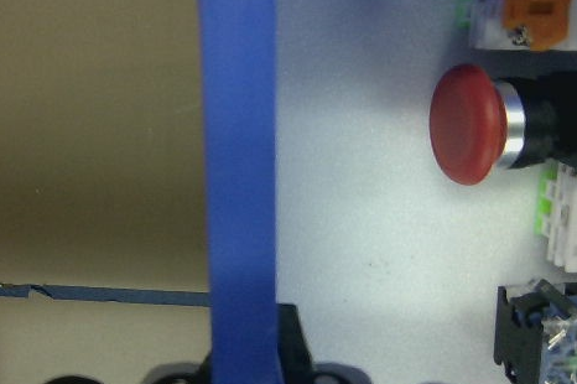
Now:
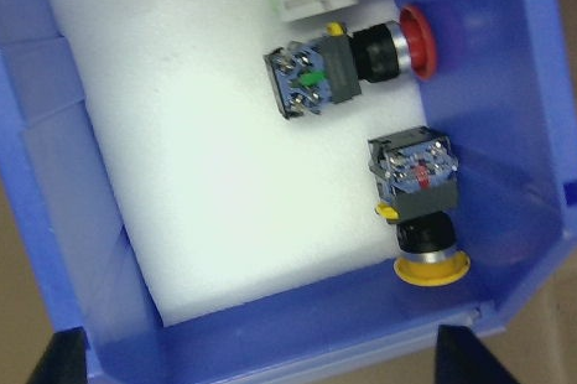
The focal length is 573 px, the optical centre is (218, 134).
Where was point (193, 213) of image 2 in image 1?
out of view
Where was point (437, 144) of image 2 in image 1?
out of view
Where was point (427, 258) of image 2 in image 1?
out of view
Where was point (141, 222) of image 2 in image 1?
out of view
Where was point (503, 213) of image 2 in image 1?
out of view
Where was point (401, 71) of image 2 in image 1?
out of view
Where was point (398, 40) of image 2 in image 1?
out of view
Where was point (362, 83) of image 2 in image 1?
out of view
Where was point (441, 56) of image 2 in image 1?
out of view
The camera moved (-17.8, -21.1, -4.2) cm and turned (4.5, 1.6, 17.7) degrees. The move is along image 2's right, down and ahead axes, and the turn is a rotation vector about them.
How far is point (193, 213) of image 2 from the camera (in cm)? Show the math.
In image 1: out of view, so can't triangulate
Estimated depth ≈ 32.6 cm
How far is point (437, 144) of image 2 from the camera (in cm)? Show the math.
In image 1: out of view, so can't triangulate
Estimated depth ≈ 28.8 cm
